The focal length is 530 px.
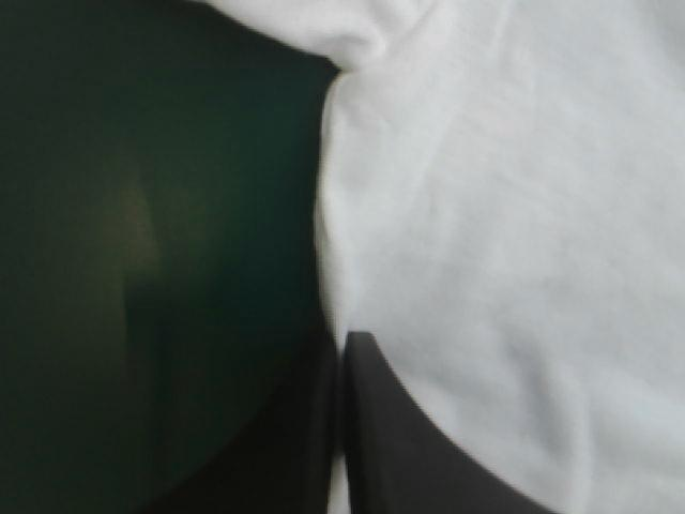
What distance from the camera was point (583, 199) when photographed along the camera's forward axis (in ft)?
0.375

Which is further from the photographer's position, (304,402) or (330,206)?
(330,206)

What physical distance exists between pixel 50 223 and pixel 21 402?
4.4cm

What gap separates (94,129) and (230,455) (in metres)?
0.075

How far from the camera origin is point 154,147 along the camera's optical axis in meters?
0.112

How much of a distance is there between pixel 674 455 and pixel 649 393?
0.72 inches

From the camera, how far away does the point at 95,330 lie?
12.1 cm

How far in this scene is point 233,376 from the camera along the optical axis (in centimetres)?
12.3

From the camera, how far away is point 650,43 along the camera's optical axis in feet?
0.351

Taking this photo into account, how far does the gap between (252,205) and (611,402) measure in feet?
0.311

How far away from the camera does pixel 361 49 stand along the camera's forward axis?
10.7 cm

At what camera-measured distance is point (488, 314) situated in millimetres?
119

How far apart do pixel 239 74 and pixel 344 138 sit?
0.99 inches

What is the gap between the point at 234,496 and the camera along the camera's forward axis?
0.061m

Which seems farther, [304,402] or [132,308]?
[132,308]

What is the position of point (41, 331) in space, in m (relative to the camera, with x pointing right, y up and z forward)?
(-0.067, -0.023, 0.121)

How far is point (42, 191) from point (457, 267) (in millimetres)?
91

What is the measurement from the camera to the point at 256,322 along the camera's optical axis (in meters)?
0.121

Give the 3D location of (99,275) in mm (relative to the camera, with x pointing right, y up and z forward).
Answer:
(-53, -10, 118)

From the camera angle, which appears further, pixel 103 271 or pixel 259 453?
pixel 103 271

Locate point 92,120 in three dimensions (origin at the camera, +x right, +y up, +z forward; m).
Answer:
(-0.051, 0.023, 0.111)
